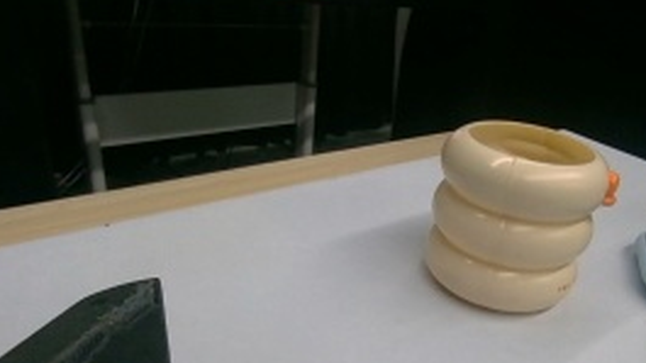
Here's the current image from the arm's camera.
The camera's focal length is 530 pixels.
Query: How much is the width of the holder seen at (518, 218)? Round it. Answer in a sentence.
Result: To fit around the holder seen at (518, 218), the fingers should spread 4 inches.
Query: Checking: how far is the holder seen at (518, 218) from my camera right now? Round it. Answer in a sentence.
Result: From where the picture was taken, the holder seen at (518, 218) is about 12 inches away.
